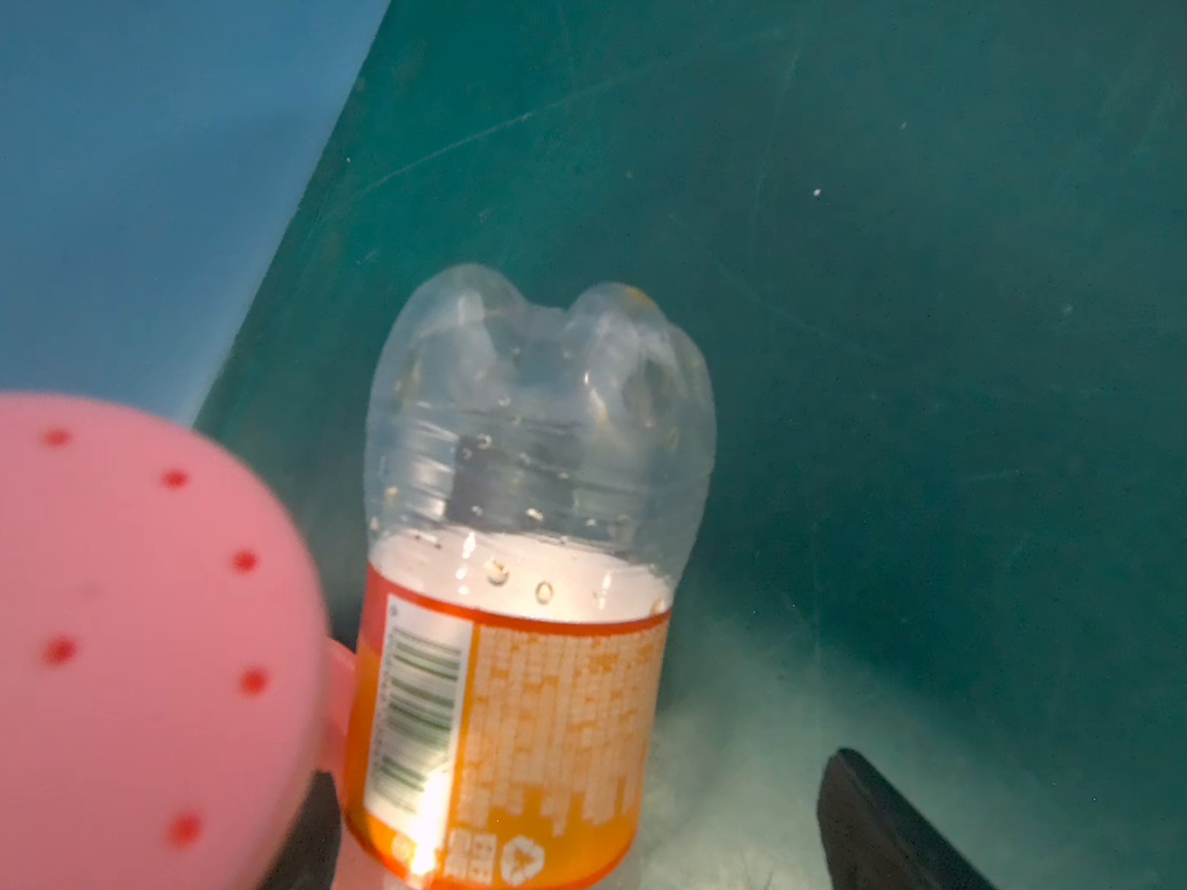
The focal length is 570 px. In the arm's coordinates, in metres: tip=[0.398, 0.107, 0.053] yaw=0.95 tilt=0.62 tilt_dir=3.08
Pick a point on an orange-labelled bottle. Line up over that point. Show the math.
Orange-labelled bottle: pixel (517, 694)
Spot straight below the gripper: (567, 780)
Error right in the image ≈ -0.004 m
Error up in the image ≈ 0.016 m
Image right, in the arm's axes = (cos(yaw), sin(yaw)) = (cos(0.95), sin(0.95)) = (0.582, 0.813)
Image up, in the arm's axes = (-sin(yaw), cos(yaw)) = (-0.813, 0.582)
Move = error right × image right + error up × image up = -0.004 × (0.582, 0.813) + 0.016 × (-0.813, 0.582) = (-0.015, 0.006) m
Goal = tip + move = (0.398, 0.107) + (-0.015, 0.006) = (0.383, 0.113) m
Distance to move = √((-0.015)² + 0.006²) = 0.016 m
Lined up before the move (within 0.02 m)? 0.016 < 0.02, so yes
